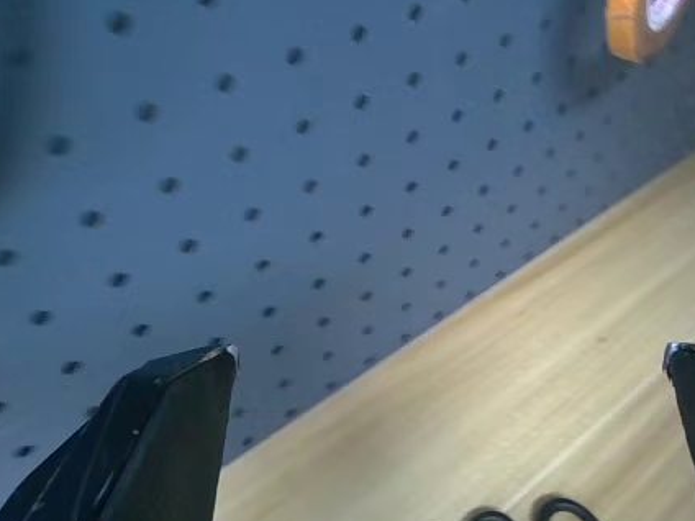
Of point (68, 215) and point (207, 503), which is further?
point (68, 215)

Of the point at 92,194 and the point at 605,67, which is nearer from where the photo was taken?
the point at 92,194

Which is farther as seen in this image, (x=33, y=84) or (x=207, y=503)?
(x=33, y=84)

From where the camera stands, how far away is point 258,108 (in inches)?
8.09

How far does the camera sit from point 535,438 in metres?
0.295

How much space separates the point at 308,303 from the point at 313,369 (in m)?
0.042

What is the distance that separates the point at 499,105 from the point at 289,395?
15.9 cm

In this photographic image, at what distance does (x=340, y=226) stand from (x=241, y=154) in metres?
0.060

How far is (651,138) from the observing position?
0.389m

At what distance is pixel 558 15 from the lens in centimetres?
26.9

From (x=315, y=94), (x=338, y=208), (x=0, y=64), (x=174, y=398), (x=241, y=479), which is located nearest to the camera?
(x=174, y=398)

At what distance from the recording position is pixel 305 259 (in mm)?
256

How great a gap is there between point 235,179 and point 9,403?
0.101 meters

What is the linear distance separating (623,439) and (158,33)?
0.258 metres

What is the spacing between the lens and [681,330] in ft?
1.104

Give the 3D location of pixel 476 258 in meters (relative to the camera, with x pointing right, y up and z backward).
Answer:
(0.067, 0.001, -0.335)

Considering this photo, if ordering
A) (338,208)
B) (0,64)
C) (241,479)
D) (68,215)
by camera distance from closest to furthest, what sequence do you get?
(0,64) → (68,215) → (338,208) → (241,479)

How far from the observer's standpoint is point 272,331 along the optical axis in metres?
0.268

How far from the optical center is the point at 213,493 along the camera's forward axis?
0.094 meters

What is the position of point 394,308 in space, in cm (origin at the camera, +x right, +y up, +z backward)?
(2.3, -2.4, -31.3)

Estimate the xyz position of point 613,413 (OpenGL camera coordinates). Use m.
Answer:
(0.130, -0.075, -0.302)

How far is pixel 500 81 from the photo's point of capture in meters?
0.269

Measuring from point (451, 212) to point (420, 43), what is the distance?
9.0cm
